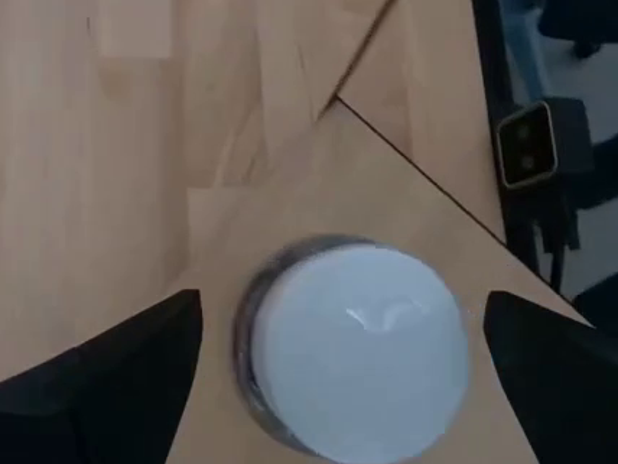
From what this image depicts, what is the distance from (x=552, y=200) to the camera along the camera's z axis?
266 mm

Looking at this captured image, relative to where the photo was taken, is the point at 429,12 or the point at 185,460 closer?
the point at 185,460

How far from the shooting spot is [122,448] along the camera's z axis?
0.226 ft

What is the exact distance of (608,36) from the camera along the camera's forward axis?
13.23 inches

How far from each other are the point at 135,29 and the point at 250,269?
165 millimetres

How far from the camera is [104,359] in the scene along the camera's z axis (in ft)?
0.227

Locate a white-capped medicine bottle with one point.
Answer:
(357, 353)

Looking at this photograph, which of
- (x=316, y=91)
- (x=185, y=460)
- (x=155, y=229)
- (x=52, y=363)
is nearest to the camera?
(x=52, y=363)

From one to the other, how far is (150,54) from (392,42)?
0.151 metres

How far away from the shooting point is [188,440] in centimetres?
20.2

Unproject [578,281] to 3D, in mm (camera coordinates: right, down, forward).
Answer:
(164, 30, 282)

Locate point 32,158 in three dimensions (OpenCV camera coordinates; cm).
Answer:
(-14.9, -4.0, 25.1)

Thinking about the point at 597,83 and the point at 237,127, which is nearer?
the point at 237,127

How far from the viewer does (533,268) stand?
286mm

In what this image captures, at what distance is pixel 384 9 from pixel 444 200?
0.484 ft

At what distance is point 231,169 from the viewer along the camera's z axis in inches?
10.65

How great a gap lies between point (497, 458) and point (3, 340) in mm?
253

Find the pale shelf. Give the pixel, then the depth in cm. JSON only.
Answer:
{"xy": [350, 175], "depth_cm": 23.6}

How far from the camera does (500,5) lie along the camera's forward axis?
12.79 inches
